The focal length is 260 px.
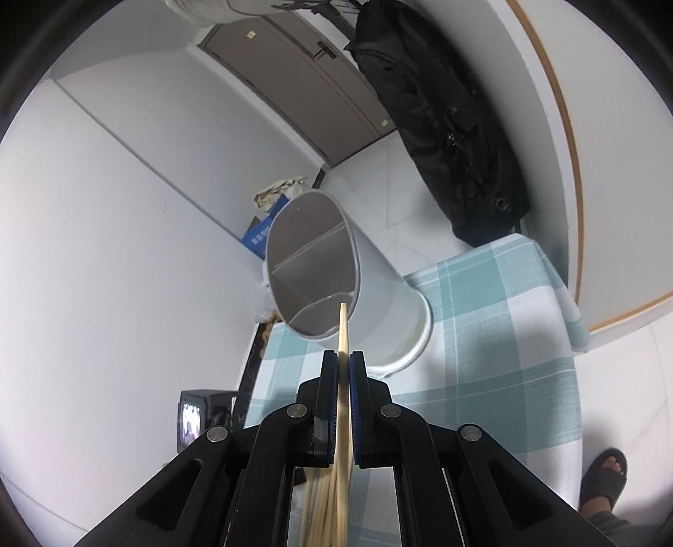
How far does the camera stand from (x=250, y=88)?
1.727 m

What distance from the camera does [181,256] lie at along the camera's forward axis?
3.561 feet

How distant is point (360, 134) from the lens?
83.03 inches

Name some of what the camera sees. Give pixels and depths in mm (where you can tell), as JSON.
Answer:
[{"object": "chopstick", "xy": [343, 337]}, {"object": "black bag", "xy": [454, 139], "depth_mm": 265}]

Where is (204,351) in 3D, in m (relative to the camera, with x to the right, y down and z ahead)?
(-0.656, 0.280, 1.063)

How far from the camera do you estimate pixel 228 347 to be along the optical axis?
3.823ft

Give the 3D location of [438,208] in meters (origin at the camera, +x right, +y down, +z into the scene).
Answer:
(0.405, -0.360, 1.036)

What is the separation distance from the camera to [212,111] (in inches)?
56.62

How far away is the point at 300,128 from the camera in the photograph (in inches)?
83.04

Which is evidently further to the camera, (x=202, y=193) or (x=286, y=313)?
(x=202, y=193)

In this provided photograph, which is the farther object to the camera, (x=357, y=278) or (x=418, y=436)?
(x=357, y=278)

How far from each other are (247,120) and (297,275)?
2.194 m

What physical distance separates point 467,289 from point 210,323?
1.178m

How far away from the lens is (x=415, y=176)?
1308 mm

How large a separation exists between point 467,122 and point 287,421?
35.3cm

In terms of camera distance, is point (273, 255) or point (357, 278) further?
point (273, 255)

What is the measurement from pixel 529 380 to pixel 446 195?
0.290 meters

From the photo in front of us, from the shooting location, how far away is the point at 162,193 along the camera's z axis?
1044mm
